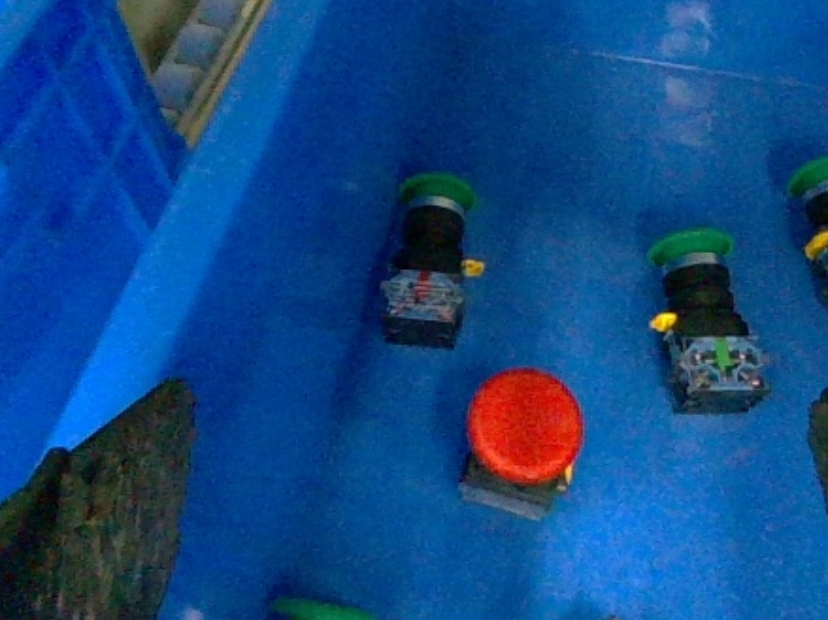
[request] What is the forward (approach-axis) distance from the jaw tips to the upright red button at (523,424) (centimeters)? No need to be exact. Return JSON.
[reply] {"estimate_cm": 11}
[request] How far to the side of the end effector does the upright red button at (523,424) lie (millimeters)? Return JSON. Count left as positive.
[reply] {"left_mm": -24}
